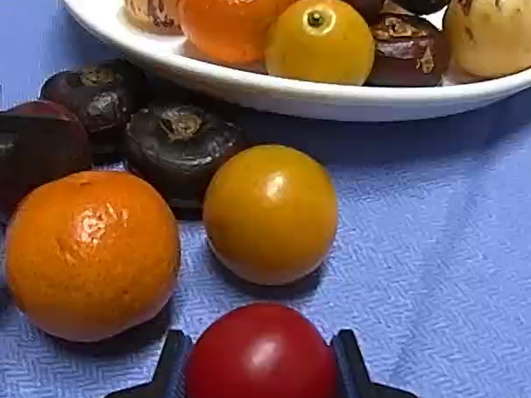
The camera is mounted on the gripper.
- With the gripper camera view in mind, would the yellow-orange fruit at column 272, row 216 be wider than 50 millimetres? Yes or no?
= no
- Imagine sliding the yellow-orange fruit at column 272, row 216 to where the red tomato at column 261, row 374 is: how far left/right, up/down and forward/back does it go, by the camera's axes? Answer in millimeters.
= left 3, down 30 and back 35
